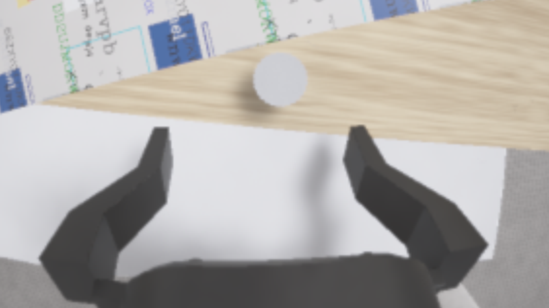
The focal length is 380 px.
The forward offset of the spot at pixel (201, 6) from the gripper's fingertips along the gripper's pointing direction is 4.4 centimetres.
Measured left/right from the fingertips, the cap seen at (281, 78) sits 0.8 centimetres right.
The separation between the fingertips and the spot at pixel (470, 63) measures 9.5 centimetres.
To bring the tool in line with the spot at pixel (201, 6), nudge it left.
